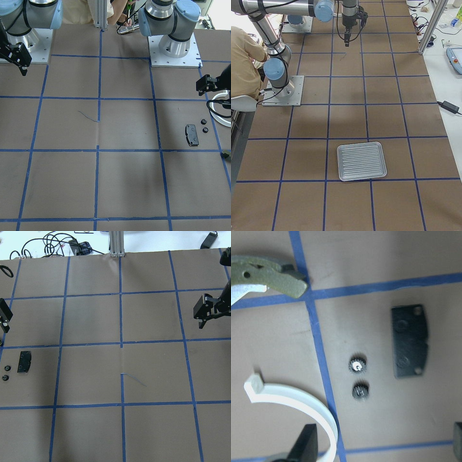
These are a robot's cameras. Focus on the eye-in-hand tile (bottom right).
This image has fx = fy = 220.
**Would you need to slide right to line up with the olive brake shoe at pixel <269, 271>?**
no

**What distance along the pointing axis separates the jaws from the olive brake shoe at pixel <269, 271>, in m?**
0.055 m

